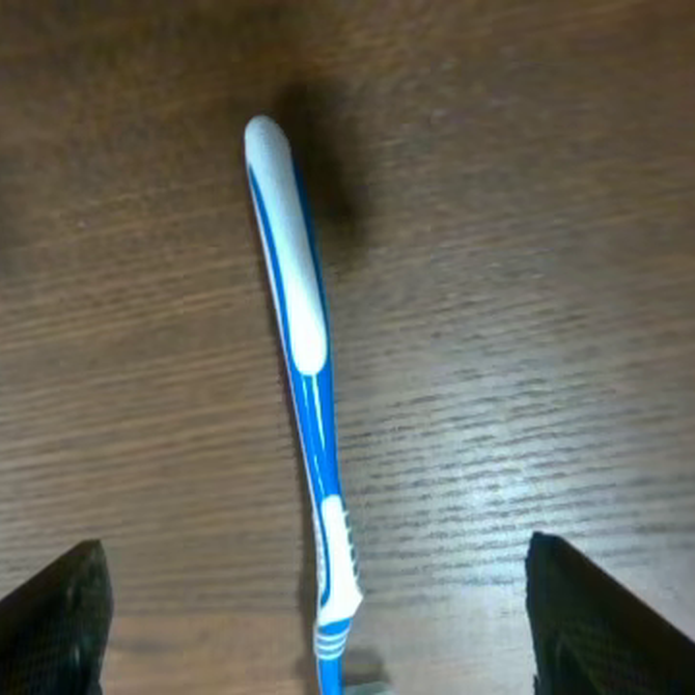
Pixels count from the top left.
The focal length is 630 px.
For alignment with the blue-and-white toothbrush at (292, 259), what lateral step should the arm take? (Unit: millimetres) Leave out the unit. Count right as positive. -2
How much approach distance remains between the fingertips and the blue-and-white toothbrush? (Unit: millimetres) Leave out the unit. 40
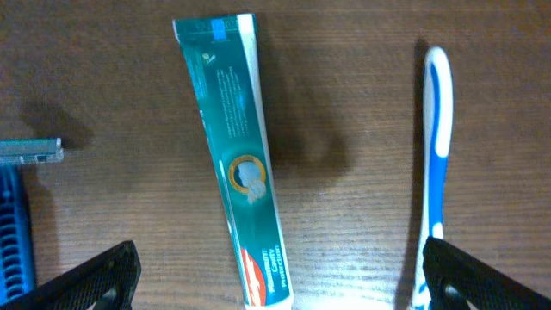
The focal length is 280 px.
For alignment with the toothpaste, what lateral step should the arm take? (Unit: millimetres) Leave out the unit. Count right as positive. -24
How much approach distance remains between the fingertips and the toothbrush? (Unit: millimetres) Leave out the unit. 55
